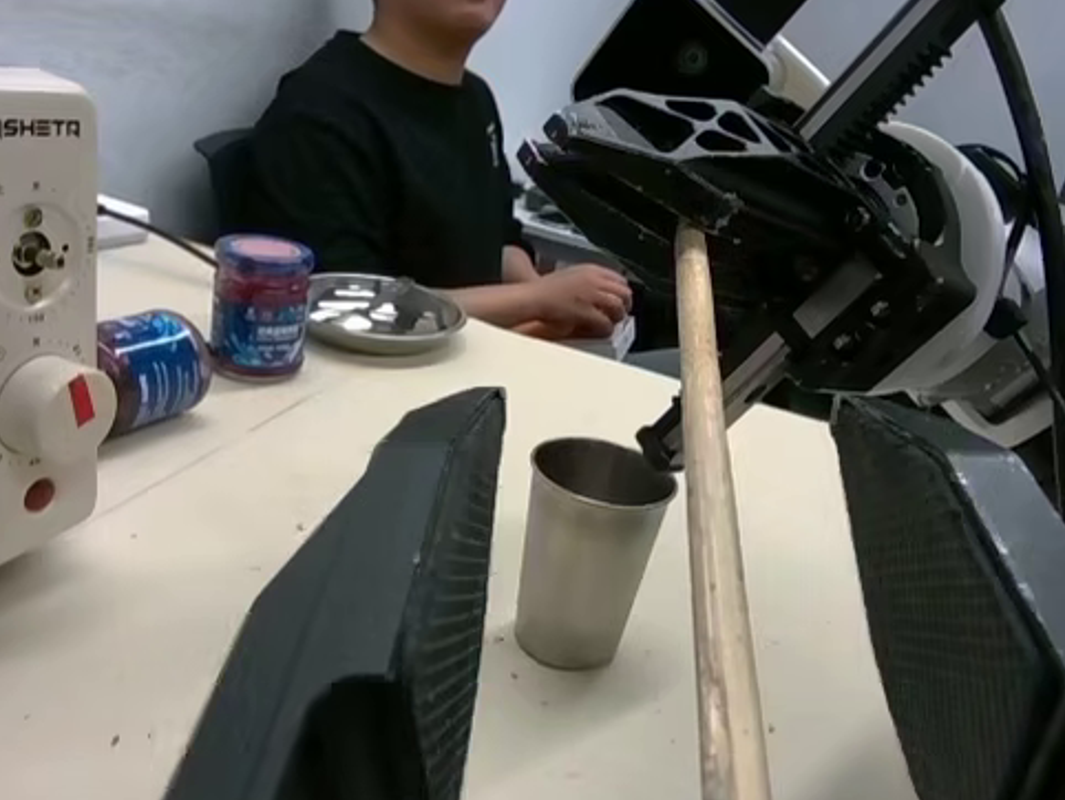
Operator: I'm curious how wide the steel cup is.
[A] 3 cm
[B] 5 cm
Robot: [B] 5 cm
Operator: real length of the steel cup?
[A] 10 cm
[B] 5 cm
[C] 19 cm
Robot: [A] 10 cm
